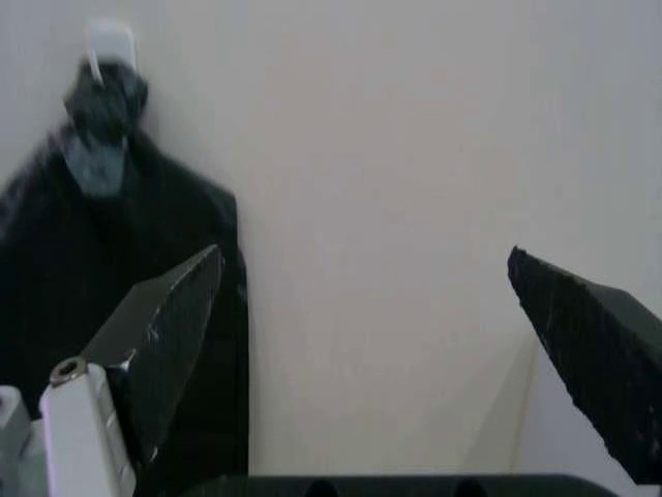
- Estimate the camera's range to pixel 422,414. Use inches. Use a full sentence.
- The depth of pixel 422,414 is 19.2 inches.
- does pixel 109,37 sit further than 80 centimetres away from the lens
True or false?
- False
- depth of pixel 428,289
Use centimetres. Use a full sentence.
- Pixel 428,289 has a depth from the camera of 45.3 centimetres.
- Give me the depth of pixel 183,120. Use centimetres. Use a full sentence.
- The camera is separated from pixel 183,120 by 39.3 centimetres.
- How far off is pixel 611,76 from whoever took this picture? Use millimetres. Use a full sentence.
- The estimated depth of pixel 611,76 from the camera is 418 millimetres.
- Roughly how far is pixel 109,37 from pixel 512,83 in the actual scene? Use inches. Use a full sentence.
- Going straight from pixel 109,37 to pixel 512,83 covers 18.5 inches.
